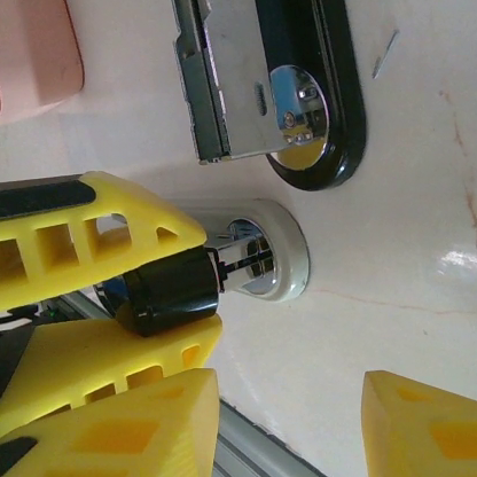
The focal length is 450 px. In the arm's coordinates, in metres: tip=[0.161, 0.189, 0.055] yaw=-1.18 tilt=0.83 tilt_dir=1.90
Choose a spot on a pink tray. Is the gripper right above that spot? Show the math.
Pink tray: at (0, 8)
Going straight down, the gripper lands at: (414, 307)
Gap right in the picture ~ -0.216 m
Gap up in the picture ~ 0.078 m
Picture right, in the arm's axes = (cos(yaw), sin(yaw)) = (cos(-1.18), sin(-1.18)) = (0.381, -0.925)
Picture up, in the arm's axes = (-sin(yaw), cos(yaw)) = (0.925, 0.381)
Move = gap right * picture right + gap up * picture up = -0.216 * (0.381, -0.925) + 0.078 * (0.925, 0.381) = (-0.010, 0.230) m
Target = tip + move = (0.161, 0.189) + (-0.010, 0.230) = (0.151, 0.419) m
Length of the move = sqrt((-0.010)**2 + 0.230**2) = 0.230 m
Lined up (within 0.02 m)? 0.230 >= 0.02, so no
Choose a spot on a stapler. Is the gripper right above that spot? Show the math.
Stapler: at (265, 45)
Going straight down, the gripper lands at: (414, 307)
Gap right in the picture ~ -0.039 m
Gap up in the picture ~ 0.066 m
Picture right, in the arm's axes = (cos(yaw), sin(yaw)) = (cos(-1.18), sin(-1.18)) = (0.381, -0.925)
Picture up, in the arm's axes = (-sin(yaw), cos(yaw)) = (0.925, 0.381)
Move = gap right * picture right + gap up * picture up = -0.039 * (0.381, -0.925) + 0.066 * (0.925, 0.381) = (0.046, 0.061) m
Target = tip + move = (0.161, 0.189) + (0.046, 0.061) = (0.207, 0.250) m
Length of the move = sqrt(0.046**2 + 0.061**2) = 0.076 m
Lined up (within 0.02 m)? 0.076 >= 0.02, so no
